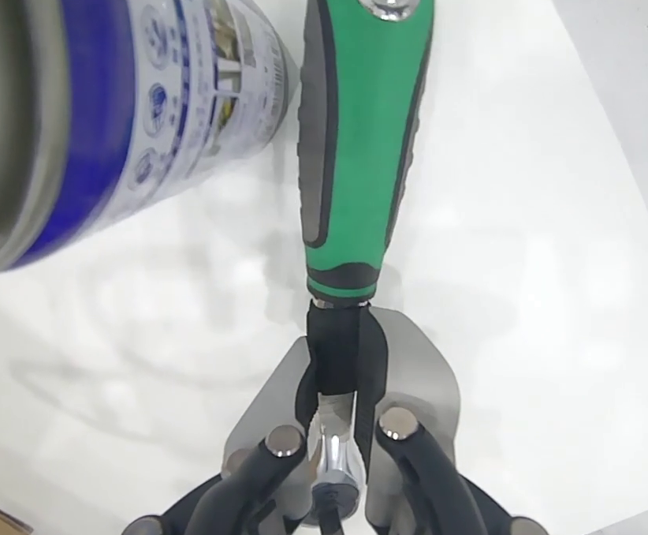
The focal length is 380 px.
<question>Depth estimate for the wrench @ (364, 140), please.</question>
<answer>8.9 cm</answer>
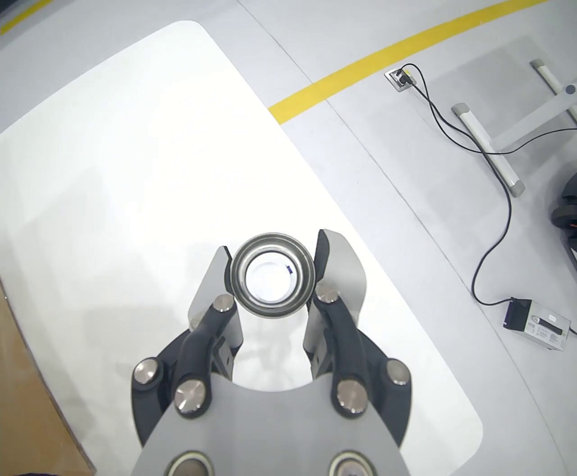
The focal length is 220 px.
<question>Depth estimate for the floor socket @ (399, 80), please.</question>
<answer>94.7 cm</answer>
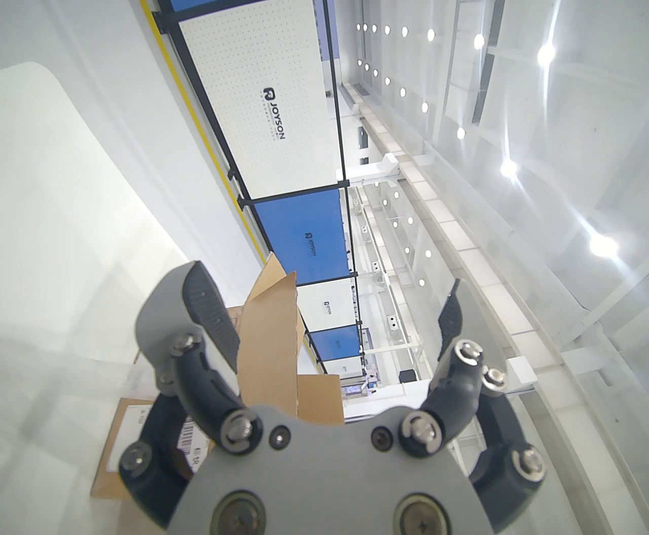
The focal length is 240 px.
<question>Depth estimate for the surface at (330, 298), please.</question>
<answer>367.6 cm</answer>
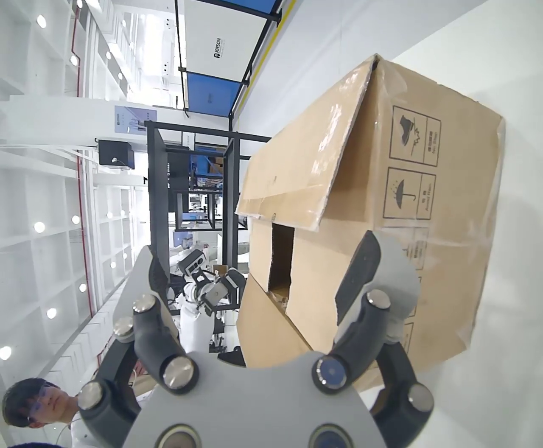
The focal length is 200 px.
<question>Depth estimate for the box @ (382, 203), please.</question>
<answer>13.1 cm</answer>
